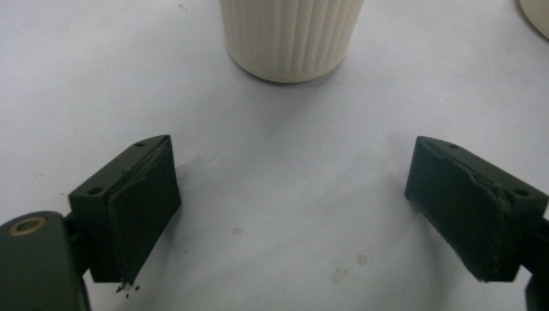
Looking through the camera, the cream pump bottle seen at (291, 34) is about 10.0 cm away.
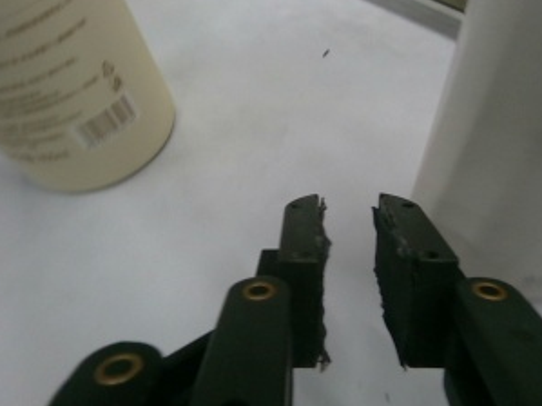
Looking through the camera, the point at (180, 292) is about 15.8 cm away.
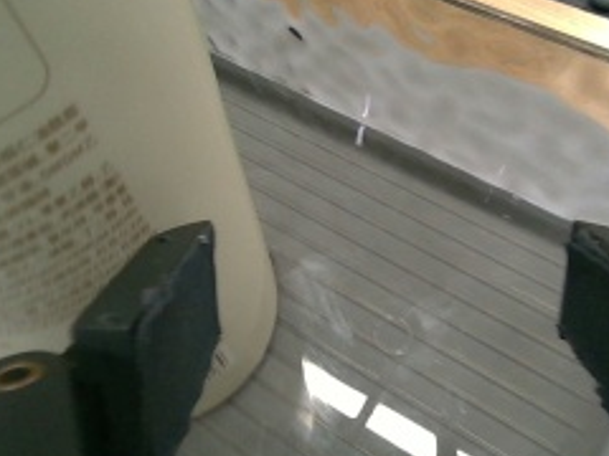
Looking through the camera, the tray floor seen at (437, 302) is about 19.0 cm away.
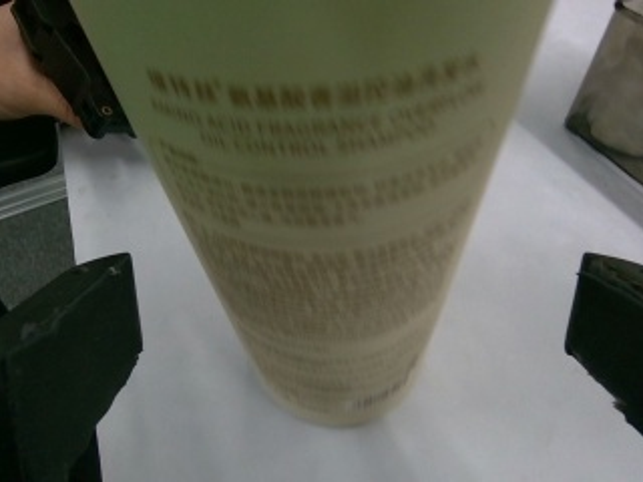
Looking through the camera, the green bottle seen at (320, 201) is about 7.1 cm away.
